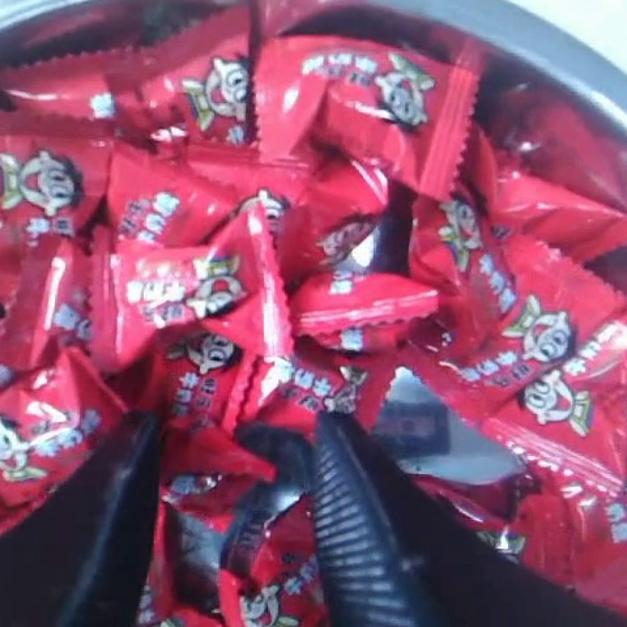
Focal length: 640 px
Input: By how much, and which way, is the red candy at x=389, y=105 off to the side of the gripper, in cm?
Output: 3 centimetres right
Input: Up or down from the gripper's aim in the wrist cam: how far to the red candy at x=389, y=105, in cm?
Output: 6 centimetres up
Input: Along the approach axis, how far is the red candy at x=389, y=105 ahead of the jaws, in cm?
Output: 2 centimetres
